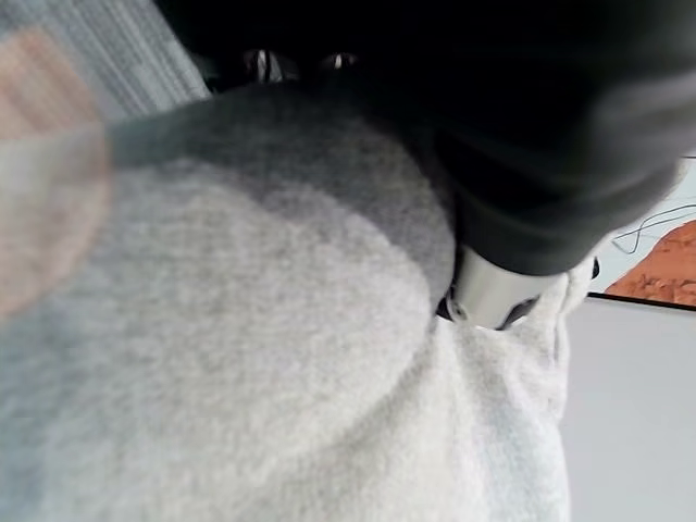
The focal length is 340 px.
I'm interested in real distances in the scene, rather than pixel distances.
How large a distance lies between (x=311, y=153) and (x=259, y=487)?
6.4 centimetres

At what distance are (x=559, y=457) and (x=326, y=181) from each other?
128 millimetres

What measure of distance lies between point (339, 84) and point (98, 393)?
2.89 inches

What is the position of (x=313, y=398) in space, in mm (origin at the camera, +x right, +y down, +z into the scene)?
(-8, 23, 67)

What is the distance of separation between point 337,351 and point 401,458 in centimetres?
3.0

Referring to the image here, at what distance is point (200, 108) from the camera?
0.068 meters

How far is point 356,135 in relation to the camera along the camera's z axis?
74mm

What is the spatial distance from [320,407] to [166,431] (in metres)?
0.026

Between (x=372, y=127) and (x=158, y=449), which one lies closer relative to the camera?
(x=158, y=449)

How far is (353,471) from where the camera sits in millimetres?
71

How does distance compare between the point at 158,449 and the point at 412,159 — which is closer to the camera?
the point at 158,449

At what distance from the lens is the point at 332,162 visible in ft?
0.236

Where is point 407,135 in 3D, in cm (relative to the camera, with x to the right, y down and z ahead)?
(1.2, -3.3, 7.7)

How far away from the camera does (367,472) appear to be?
0.072m

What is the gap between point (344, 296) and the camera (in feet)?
0.230

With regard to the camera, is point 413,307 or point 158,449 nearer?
point 158,449

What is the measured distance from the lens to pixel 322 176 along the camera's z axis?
0.071 m

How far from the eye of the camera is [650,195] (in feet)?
0.198

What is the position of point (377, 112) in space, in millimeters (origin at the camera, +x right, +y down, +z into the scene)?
(5, -37, 75)

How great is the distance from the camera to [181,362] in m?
0.058

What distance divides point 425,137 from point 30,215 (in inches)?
3.05
